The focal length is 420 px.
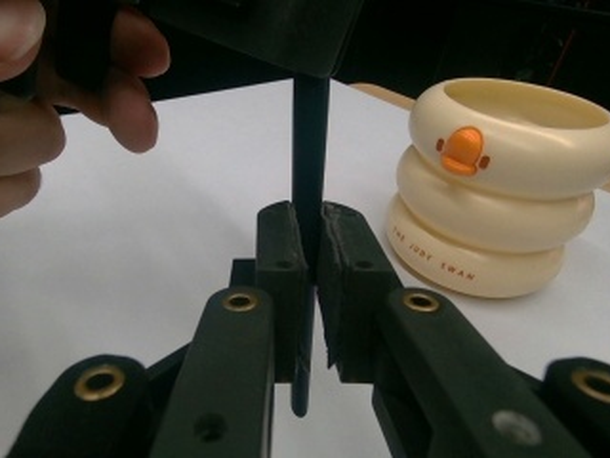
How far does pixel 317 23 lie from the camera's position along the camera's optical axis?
7.9 cm

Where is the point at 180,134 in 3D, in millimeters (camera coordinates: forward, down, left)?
(382, -89, 118)

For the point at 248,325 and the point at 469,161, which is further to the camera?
the point at 469,161

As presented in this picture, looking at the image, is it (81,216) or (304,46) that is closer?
(304,46)

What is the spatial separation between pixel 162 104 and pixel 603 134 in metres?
0.394

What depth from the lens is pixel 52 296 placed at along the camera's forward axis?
0.675 ft

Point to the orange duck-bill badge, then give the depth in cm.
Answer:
[464, 149], 19.5 cm

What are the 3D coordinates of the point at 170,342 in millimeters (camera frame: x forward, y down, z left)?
(193, 54, 64)

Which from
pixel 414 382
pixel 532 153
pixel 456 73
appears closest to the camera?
pixel 414 382

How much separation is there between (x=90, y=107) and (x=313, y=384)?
5.73 inches

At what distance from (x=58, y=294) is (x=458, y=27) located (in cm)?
142.0

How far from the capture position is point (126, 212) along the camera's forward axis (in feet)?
0.896

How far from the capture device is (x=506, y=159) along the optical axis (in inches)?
7.48

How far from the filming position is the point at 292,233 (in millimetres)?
84

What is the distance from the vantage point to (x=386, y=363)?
0.241ft

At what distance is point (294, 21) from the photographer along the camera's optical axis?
0.081 meters

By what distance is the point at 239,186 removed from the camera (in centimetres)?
31.9

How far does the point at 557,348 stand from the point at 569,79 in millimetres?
1757
